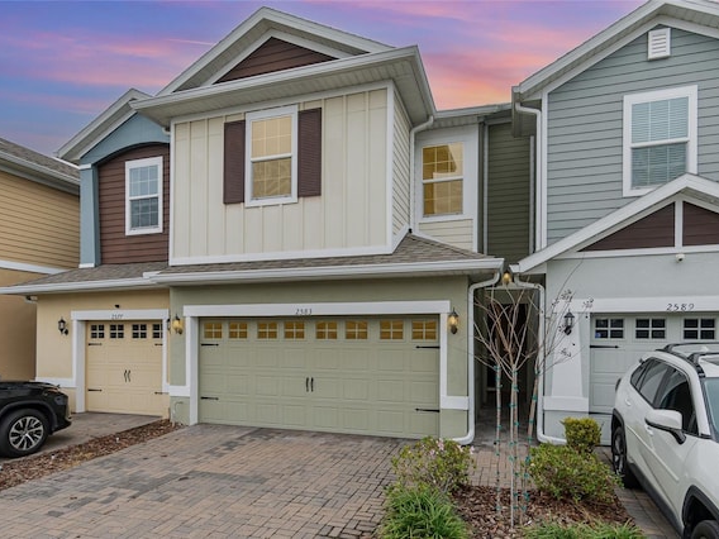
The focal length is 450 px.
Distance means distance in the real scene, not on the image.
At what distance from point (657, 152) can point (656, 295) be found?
257cm

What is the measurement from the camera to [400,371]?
24.6ft

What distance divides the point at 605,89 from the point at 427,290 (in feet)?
15.5

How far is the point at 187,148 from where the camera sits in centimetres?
895

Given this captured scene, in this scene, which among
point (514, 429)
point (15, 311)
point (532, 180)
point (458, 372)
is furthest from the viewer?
point (15, 311)

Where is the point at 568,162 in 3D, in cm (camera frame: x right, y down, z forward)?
(371, -189, 778)

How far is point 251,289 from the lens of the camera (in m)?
8.30

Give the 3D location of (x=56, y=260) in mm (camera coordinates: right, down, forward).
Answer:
(-8493, -267, 12745)

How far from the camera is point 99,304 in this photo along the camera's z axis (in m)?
9.94

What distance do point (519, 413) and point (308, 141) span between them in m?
6.62

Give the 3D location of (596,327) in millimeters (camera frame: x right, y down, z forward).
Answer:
(3705, 898, 6840)

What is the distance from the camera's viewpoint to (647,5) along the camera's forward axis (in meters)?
7.16

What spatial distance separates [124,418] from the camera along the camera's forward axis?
9.39 meters

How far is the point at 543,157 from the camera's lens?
789 centimetres

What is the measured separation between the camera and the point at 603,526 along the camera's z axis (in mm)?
3705

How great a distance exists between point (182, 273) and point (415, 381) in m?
4.64

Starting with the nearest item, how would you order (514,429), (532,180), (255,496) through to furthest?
(514,429) < (255,496) < (532,180)

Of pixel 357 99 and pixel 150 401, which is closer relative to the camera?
pixel 357 99

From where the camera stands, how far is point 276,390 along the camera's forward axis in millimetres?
8227

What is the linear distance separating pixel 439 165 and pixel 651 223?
4224 millimetres

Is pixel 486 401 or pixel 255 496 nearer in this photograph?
pixel 255 496

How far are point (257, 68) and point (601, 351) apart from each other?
789 cm

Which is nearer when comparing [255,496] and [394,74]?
[255,496]
